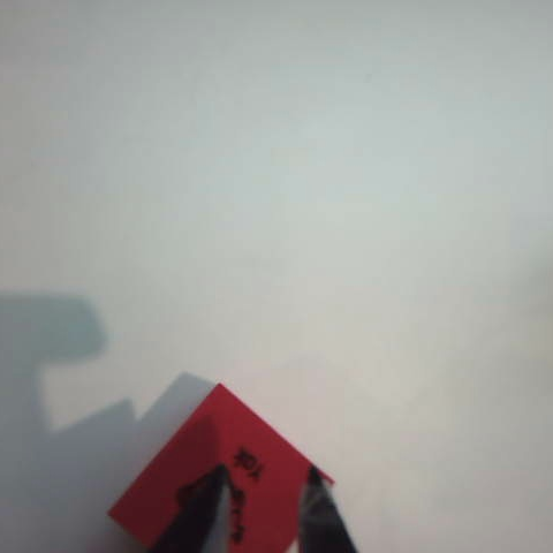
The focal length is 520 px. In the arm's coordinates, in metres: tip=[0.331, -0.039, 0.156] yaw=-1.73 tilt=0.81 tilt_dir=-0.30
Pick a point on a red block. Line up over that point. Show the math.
Red block: pixel (213, 431)
Where the gripper would land: (253, 465)
Offset right in the picture ≈ -0.013 m
Offset up in the picture ≈ 0.010 m
Picture right, in the arm's axes = (cos(yaw), sin(yaw)) = (cos(-1.73), sin(-1.73)) = (-0.159, -0.987)
Picture up, in the arm's axes = (-sin(yaw), cos(yaw)) = (0.987, -0.159)
Move = offset right * picture right + offset up * picture up = -0.013 * (-0.159, -0.987) + 0.010 * (0.987, -0.159) = (0.012, 0.011) m
New position = tip + move = (0.331, -0.039) + (0.012, 0.011) = (0.343, -0.028) m
Length of the move = sqrt(0.012^2 + 0.011^2) = 0.016 m
Already lined up (within 0.02 m)? 0.016 < 0.02, so yes
